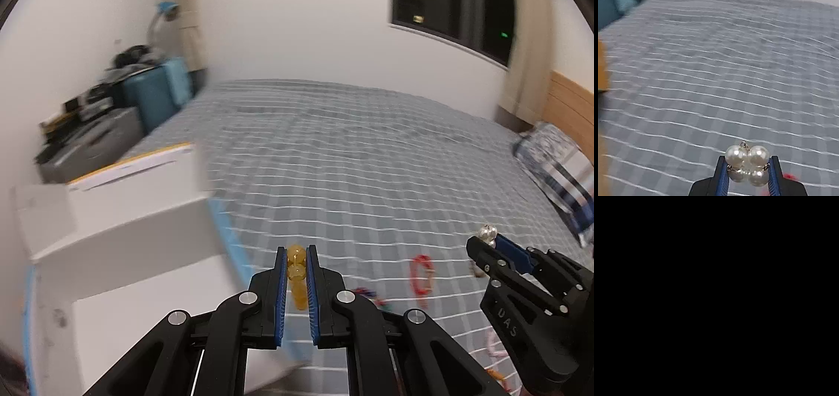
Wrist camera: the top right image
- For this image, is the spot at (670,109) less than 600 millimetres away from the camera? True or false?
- true
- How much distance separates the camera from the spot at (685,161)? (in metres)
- The depth is 0.341 metres.
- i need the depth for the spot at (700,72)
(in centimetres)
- The spot at (700,72) sits about 58.3 centimetres away.
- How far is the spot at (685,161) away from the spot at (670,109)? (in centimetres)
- Around 13.9 centimetres.
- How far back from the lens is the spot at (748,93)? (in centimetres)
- Roughly 49.9 centimetres from the viewpoint.
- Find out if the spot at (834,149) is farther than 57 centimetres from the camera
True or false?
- false
